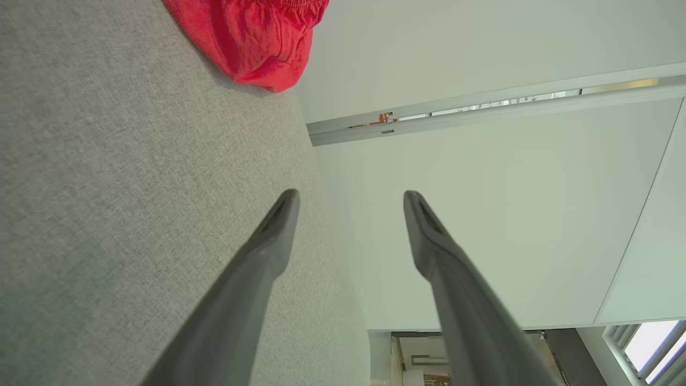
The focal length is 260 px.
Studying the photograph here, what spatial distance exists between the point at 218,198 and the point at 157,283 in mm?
71

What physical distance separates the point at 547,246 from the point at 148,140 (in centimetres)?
110.9

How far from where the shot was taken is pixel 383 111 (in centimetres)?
71.3

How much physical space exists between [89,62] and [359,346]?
2.209 ft

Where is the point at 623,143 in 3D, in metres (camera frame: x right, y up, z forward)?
(0.751, 0.108, 0.664)

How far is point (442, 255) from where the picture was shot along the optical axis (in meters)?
0.076

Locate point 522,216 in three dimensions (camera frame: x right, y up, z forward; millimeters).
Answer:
(573, -104, 823)

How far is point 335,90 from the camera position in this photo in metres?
0.699

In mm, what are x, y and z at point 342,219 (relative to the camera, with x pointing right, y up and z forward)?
(-1, -122, 919)

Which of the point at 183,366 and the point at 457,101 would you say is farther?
the point at 457,101

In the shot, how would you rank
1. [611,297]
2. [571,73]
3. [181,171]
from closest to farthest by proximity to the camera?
[181,171] < [571,73] < [611,297]

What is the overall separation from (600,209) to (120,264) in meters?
1.112

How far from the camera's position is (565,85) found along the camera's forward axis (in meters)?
0.616

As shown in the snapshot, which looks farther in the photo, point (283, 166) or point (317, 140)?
point (317, 140)

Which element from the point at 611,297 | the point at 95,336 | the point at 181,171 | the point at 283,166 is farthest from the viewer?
the point at 611,297

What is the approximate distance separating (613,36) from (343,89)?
0.626 meters

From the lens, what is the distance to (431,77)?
652 millimetres

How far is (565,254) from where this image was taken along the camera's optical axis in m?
0.879

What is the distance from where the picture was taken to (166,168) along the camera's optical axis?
0.534 feet

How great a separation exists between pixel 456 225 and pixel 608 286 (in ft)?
2.153

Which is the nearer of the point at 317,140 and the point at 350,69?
the point at 350,69

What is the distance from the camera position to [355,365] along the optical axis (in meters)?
0.540

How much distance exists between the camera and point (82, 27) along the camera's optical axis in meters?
0.124
